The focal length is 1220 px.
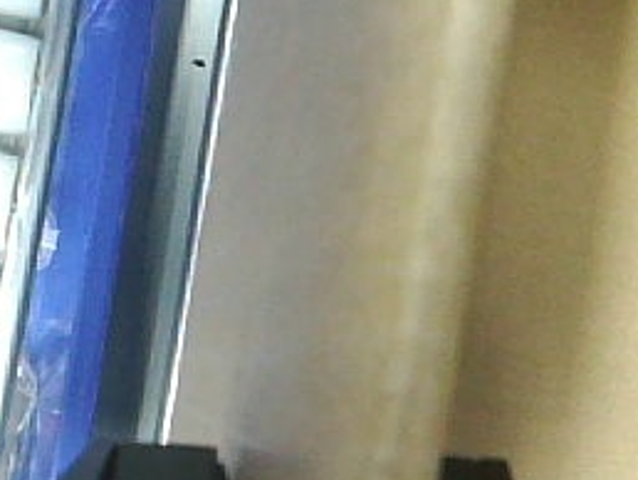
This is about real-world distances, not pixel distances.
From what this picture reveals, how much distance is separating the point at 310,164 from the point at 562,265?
0.252 meters

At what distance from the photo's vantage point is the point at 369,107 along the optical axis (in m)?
0.086

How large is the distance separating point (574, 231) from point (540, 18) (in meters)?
0.062

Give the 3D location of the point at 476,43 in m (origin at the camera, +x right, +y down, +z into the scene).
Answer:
(0.010, -0.013, 0.082)

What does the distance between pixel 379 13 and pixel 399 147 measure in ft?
0.040

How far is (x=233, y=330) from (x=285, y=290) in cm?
2.8

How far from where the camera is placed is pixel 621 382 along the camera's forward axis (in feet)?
1.116

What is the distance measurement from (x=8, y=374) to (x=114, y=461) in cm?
28.4

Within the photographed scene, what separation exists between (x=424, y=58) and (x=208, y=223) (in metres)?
0.089

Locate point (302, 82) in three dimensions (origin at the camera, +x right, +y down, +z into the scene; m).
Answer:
(-0.002, -0.014, 0.111)

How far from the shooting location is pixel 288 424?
0.308 feet

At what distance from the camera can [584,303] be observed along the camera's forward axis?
34.1cm

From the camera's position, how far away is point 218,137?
0.174m

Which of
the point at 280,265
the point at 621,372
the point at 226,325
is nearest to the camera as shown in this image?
the point at 280,265

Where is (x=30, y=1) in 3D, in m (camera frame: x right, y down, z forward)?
(-0.094, -0.078, 0.396)

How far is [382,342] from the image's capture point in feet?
0.262

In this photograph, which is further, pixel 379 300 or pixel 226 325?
pixel 226 325

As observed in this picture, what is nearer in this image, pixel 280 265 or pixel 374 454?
pixel 374 454

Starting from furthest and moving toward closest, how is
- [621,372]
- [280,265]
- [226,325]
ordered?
[621,372]
[226,325]
[280,265]

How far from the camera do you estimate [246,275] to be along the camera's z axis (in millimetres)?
124

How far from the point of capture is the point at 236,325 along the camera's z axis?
125 millimetres

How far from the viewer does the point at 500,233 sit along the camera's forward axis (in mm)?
342
